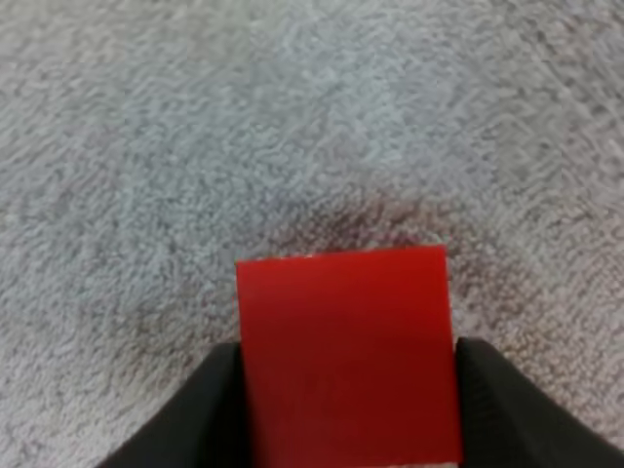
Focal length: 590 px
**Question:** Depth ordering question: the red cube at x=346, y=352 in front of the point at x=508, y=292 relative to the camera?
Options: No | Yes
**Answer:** Yes

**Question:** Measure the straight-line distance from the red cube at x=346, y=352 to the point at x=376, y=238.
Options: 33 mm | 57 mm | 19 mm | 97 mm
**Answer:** 33 mm

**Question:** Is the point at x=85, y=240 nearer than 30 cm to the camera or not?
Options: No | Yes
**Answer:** Yes

